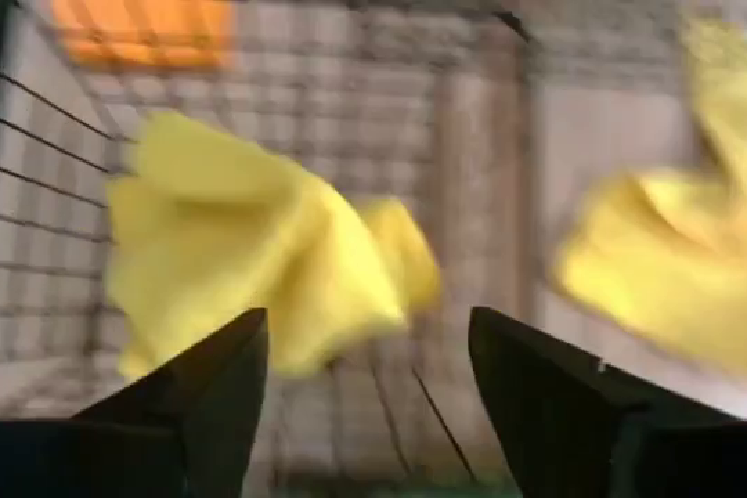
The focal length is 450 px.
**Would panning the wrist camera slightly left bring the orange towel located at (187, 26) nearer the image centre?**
Yes

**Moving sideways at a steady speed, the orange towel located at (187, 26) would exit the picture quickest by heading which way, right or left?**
Left

